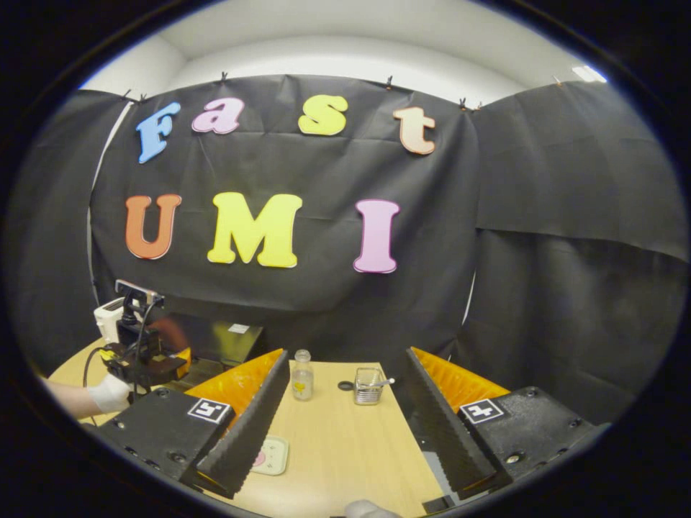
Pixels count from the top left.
[request] Distance, the spot at pixel (345, 342) to the tabletop seen at (342, 439)?
[reply] Approx. 48.8 cm.
[request] Distance of the tabletop seen at (342, 439) from the lens?
[reply] Approx. 38.9 cm.
[request] In three-dimensional space, how far apart are the spot at pixel (482, 321) and the spot at pixel (337, 318)?
[reply] Approx. 57.6 cm.
[request] In terms of distance from the camera, by what margin does the spot at pixel (345, 342) exceed the spot at pixel (345, 391)?
[reply] Approx. 26.5 cm.
[request] So how far away from us is the spot at pixel (227, 365) in this picture?
[reply] Approx. 41.5 cm.
[request] Tell me how far into the scene the spot at pixel (337, 318) sits, measured from the camera.
[reply] Approx. 85.2 cm.
